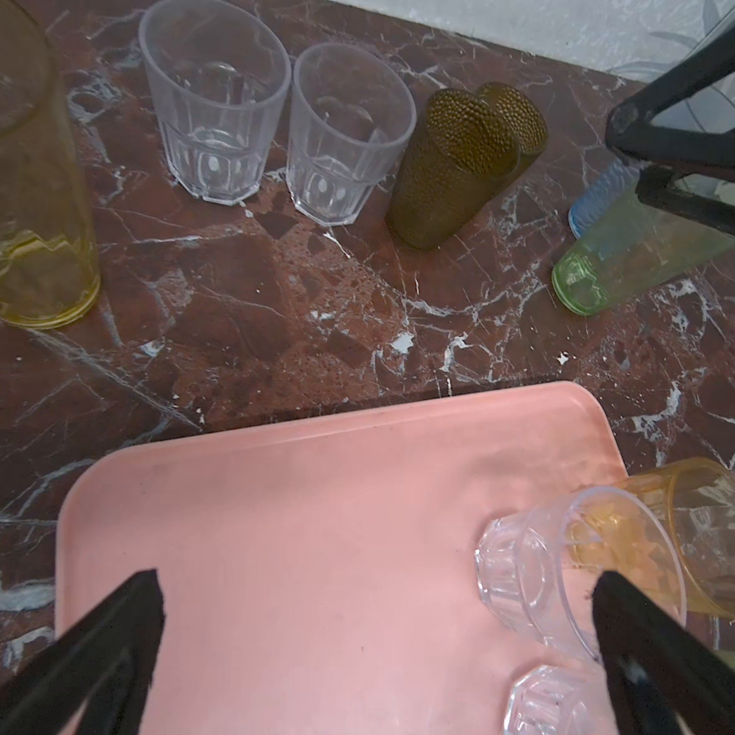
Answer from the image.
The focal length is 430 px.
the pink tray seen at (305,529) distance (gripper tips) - 17.6 cm
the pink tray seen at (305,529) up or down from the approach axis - down
